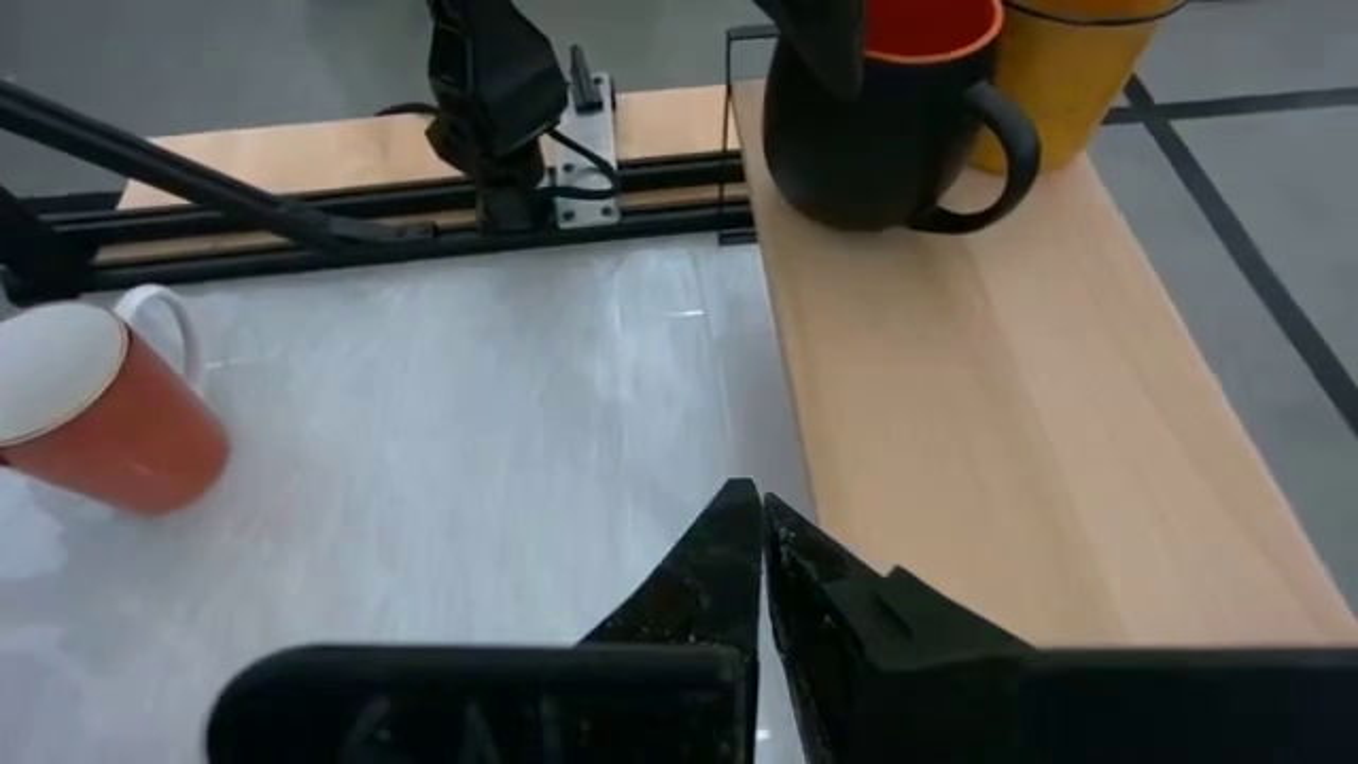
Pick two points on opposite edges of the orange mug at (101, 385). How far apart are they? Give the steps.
Actual size ≈ 12.5 cm
Edges: (85, 304), (126, 508)
Size in the image = √((126 − 85)² + (508 − 304)²) = 208 px
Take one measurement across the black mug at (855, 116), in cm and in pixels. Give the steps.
Actual size ≈ 11.4 cm
Edges: (764, 116), (1023, 116)
Size in the image = 1023 − 764 = 259 px
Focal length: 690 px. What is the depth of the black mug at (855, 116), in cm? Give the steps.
Depth = focal length × actual size / size in the image = 690 × 11.4 / 259 = 30.4 cm
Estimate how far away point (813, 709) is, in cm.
7.6
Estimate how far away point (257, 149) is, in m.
0.624
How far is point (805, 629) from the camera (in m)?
0.078
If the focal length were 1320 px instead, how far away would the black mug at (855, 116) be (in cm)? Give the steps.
Depth = focal length × actual size / size in the image = 1320 × 11.4 / 259 = 58.1 cm
